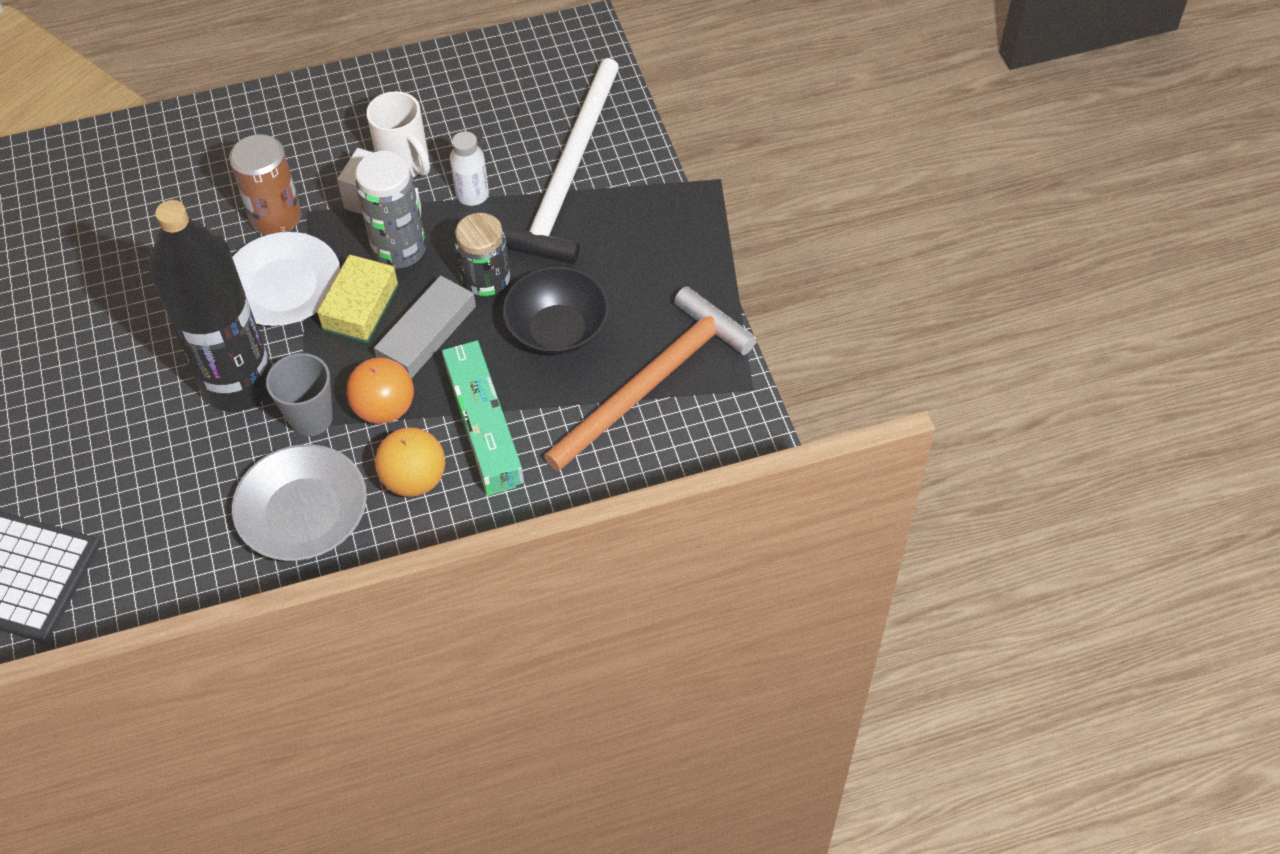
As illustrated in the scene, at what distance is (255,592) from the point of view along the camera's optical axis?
1.794 meters

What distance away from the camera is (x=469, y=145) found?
2.015 metres

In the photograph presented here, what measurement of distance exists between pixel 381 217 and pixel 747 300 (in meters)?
1.245

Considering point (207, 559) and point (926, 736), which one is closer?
point (207, 559)

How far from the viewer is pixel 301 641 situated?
55.61 inches

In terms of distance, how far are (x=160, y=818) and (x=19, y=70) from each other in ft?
5.426

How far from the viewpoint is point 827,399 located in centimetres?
295.7

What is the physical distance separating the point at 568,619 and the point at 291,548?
428 mm

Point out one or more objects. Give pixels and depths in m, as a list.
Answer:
- jar (390,209): 1.936 m
- plate (299,502): 1.851 m

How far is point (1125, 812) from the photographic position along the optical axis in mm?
2531

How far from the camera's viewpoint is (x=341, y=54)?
3452mm

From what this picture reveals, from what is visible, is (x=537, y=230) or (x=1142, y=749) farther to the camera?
(x=1142, y=749)

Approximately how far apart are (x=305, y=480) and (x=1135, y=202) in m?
1.966

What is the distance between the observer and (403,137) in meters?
2.055

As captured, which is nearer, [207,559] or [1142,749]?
[207,559]

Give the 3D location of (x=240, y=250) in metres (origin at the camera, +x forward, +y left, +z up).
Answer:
(2.033, 0.498, 0.220)

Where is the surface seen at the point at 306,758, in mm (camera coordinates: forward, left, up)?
(1609, 329, -327)

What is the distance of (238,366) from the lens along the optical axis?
1.859m
